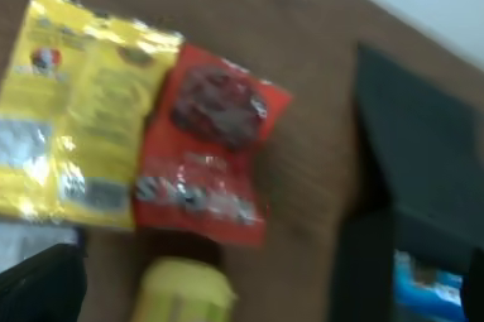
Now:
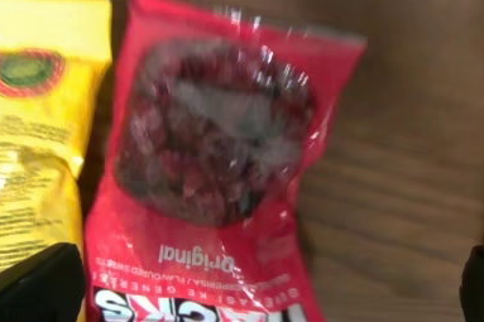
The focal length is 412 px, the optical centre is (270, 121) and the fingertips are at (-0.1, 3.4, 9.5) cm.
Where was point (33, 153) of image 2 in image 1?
[136, 92]
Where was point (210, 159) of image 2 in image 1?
[218, 121]
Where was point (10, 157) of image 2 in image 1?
[126, 88]
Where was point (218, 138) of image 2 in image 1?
[223, 113]
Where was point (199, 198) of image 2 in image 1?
[211, 135]
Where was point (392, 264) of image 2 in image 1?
[290, 216]
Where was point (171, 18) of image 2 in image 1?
[203, 58]
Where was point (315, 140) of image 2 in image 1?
[265, 131]
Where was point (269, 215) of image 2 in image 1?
[241, 158]
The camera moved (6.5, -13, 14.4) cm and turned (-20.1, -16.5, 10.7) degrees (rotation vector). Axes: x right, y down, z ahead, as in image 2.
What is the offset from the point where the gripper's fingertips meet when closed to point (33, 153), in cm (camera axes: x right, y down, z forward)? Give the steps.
In image 1: (136, 92)
Lens distortion: small
With the camera's turn undone = (136, 92) rotated by (20.1, 16.5, -10.7) degrees = (237, -42)
Parallax in x = 237 - 33 = 204 px
Pixels from centre = 237 - 270 = -33 px
Depth = (focal length * move right - pixels from centre * move ahead) / parallax = (412 * 6.5 - (-33) * 14.4) / 204 = (2678 - (-475.2)) / 204 = 3153.2 / 204 = 15.5 cm
Right of the camera = (x - centre x) * depth / focal length = (33 - 270) * 15.5 / 412 = -8.9 cm
Down from the camera = (y - centre y) * depth / focal length = (153 - 121) * 15.5 / 412 = 1.2 cm
Offset = (right, down, depth) - fingertips = (-8.9, 1.2, 15.5) - (-0.1, 3.4, 9.5) = (-8.8, -2.2, 6.0) cm
If I closed now, would that point be between the fingertips? no
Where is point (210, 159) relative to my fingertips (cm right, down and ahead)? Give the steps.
In image 1: (218, 121)
Lens distortion: small
With the camera's turn undone = (218, 121) rotated by (20.1, 16.5, -10.7) degrees = (325, -31)
Parallax in y = -31 - 159 = -190 px
Pixels from centre = -31 - 121 = -152 px
Depth = (focal length * move down - pixels from centre * move ahead) / parallax = (412 * (-13) - (-152) * 14.4) / (-190) = (-5356 - (-2188.8)) / (-190) = -3167.2 / (-190) = 16.7 cm
Right of the camera = (x - centre x) * depth / focal length = (210 - 270) * 16.7 / 412 = -2.4 cm
Down from the camera = (y - centre y) * depth / focal length = (159 - 121) * 16.7 / 412 = 1.5 cm
Offset = (right, down, depth) - fingertips = (-2.4, 1.5, 16.7) - (-0.1, 3.4, 9.5) = (-2.3, -1.9, 7.2) cm
If I closed now, would that point be between the fingertips? no
